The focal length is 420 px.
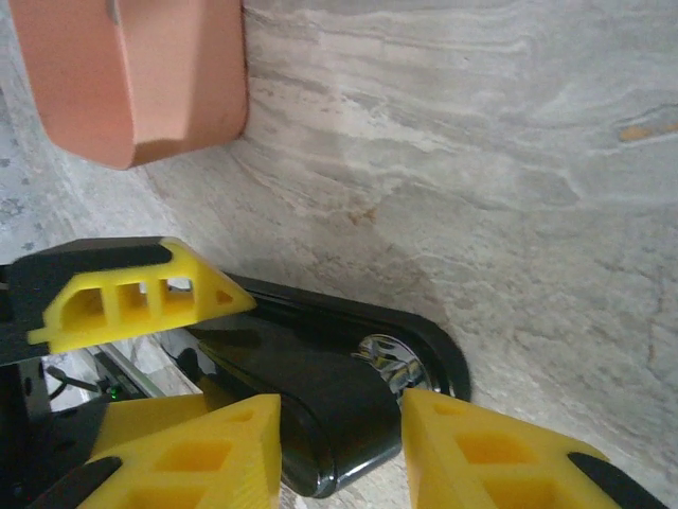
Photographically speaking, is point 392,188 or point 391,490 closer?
point 392,188

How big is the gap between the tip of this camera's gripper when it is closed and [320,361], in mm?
19

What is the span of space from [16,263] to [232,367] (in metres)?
0.059

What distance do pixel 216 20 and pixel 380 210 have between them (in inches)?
3.27

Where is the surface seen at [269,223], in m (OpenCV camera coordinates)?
(-0.028, -0.013, 0.164)

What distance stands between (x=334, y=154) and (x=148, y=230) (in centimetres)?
17.8

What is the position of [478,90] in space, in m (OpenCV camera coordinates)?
(0.031, -0.037, 0.092)

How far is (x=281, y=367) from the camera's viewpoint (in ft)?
0.356

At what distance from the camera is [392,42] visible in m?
0.105

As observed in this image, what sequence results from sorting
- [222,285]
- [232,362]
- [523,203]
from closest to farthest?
1. [523,203]
2. [232,362]
3. [222,285]

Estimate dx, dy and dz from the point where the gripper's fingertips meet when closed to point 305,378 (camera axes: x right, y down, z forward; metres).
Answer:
(-0.010, -0.005, 0.009)

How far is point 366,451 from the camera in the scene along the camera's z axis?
93 millimetres

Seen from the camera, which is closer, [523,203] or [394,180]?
[523,203]

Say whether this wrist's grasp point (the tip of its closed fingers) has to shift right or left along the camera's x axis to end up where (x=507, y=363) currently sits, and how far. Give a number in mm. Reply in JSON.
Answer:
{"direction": "right", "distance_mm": 41}

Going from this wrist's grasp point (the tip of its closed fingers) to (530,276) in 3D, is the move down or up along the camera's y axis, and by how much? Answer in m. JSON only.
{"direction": "up", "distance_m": 0.031}

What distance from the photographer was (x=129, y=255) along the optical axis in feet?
0.386

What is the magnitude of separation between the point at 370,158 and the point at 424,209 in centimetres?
2.3

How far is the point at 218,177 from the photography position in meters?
0.183

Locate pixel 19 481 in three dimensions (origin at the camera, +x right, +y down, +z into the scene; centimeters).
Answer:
(-9.4, 6.6, 12.0)

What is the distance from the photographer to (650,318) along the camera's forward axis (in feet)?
0.262

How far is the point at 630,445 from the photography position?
0.290 feet

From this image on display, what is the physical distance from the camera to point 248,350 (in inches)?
4.76

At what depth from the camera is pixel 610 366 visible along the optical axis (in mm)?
87

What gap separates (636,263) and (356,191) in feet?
0.241

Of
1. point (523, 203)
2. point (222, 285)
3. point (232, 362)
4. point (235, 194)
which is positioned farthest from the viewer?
point (235, 194)

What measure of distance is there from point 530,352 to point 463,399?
0.077ft
